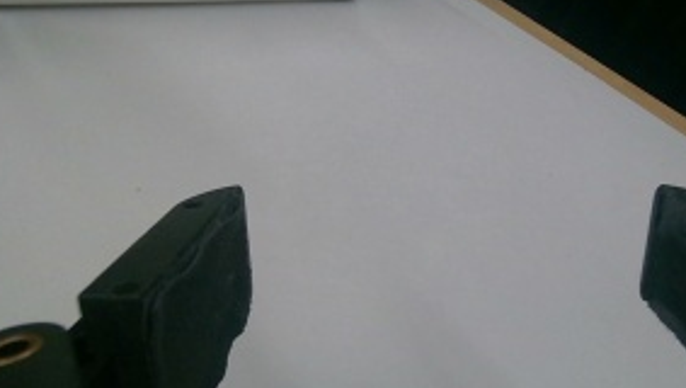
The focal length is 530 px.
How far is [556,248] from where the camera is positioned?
0.257 m

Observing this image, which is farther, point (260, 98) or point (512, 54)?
point (512, 54)

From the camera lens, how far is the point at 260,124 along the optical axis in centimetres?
27.6

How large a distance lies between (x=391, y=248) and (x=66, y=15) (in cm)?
22.8

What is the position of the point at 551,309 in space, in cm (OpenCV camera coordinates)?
(9.3, 5.1, 22.7)

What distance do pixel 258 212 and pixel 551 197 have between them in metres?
0.166

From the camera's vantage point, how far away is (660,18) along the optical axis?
1.644 metres

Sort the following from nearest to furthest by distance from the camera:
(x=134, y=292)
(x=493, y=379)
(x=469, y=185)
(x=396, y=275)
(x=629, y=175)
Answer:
(x=134, y=292) → (x=493, y=379) → (x=396, y=275) → (x=469, y=185) → (x=629, y=175)

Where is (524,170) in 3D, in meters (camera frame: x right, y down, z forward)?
(0.108, -0.014, 0.303)

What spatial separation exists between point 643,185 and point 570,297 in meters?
0.138

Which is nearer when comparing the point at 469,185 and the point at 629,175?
the point at 469,185

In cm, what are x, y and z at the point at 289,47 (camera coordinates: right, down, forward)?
(-3.4, -9.5, 34.4)

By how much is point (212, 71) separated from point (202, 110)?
38 millimetres

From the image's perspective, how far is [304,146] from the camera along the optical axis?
0.271 m

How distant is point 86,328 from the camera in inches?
2.64

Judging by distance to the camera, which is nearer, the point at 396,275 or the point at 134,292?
the point at 134,292

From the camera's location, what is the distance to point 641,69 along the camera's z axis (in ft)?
5.845

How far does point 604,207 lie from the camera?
29.6 cm

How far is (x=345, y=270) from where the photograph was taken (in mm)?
218

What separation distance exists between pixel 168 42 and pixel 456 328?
22.9 cm

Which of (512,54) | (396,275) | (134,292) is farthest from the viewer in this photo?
(512,54)

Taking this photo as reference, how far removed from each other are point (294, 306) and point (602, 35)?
170.5 centimetres

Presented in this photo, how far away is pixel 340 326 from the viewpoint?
0.647 ft
